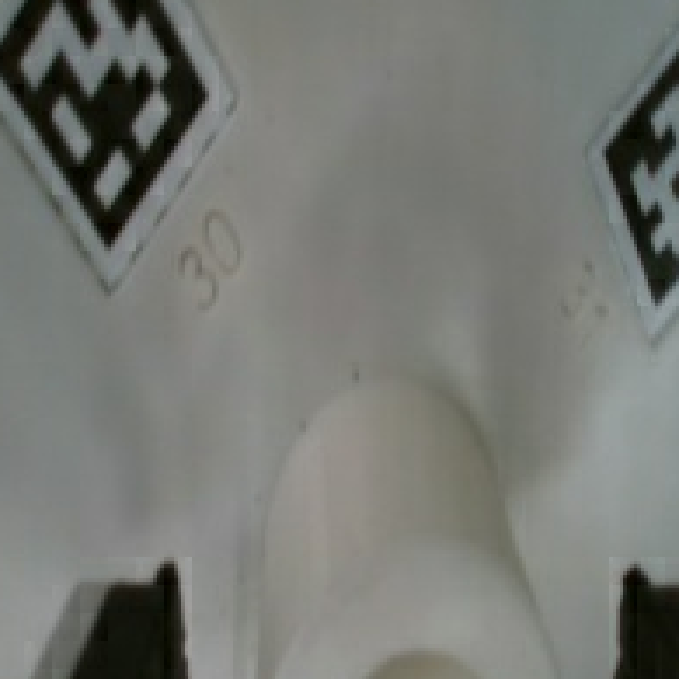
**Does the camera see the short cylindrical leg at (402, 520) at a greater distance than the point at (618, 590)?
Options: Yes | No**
No

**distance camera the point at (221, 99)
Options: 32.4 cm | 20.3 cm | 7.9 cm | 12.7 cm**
7.9 cm

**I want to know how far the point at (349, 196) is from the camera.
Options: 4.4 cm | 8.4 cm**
8.4 cm

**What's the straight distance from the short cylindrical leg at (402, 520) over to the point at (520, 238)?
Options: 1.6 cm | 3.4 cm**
3.4 cm

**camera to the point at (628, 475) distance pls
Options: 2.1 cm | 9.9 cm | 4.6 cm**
9.9 cm

